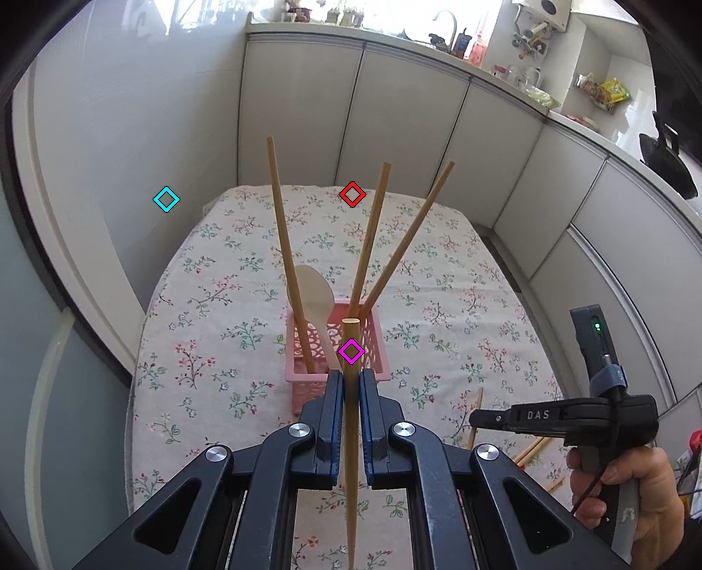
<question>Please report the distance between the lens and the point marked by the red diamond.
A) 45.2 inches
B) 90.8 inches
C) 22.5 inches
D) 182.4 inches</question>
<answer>C)</answer>
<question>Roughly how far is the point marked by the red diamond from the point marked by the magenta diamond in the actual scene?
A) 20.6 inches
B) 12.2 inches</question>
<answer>A)</answer>
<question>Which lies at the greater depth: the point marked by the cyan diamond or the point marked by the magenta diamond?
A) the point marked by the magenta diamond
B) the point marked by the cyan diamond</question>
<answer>B)</answer>
